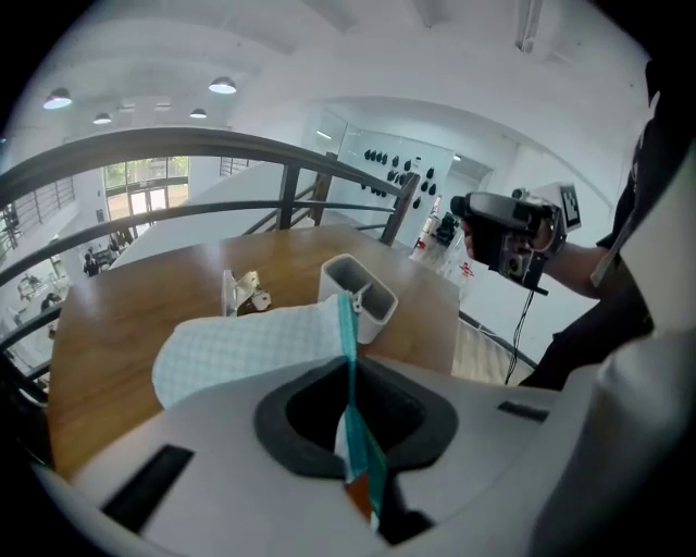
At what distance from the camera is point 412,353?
269mm

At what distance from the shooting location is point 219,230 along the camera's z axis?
1.61 meters

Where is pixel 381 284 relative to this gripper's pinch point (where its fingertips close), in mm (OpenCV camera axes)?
(51, -37, 186)

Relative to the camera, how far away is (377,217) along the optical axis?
13.396 ft

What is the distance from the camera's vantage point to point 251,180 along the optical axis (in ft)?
5.37

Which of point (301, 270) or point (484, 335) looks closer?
point (301, 270)

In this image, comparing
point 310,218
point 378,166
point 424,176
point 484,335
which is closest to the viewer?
point 484,335

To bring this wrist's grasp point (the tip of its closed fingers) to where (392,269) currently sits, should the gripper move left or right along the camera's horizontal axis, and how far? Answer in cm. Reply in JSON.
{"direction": "right", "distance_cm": 13.7}

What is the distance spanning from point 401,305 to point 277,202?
0.62m

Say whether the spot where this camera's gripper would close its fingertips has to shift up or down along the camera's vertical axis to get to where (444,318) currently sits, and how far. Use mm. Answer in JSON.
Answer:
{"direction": "down", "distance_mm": 58}

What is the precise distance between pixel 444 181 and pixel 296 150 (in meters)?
3.72

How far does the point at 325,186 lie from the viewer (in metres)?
2.56

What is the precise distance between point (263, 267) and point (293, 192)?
0.45 m

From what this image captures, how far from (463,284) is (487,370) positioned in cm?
108.5

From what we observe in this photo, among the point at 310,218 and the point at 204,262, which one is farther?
the point at 310,218

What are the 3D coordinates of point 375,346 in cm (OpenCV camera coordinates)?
(4.5, 12.0, 26.2)

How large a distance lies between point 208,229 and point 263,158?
5.570 ft

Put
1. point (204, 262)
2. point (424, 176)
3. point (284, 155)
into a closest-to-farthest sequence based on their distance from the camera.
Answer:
point (204, 262), point (284, 155), point (424, 176)

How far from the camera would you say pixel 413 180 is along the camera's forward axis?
172.3 centimetres

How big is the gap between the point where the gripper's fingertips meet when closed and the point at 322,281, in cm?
15.2

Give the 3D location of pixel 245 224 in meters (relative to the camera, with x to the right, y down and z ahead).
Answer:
(-1.328, -0.656, 1.844)

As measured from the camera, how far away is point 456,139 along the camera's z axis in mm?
2360

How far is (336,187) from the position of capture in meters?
4.38

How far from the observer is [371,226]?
1517 mm

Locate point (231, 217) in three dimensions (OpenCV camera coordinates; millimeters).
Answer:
(-1403, -701, 1643)

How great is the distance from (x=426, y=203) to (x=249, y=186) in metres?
3.48

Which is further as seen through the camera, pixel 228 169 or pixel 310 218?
pixel 228 169
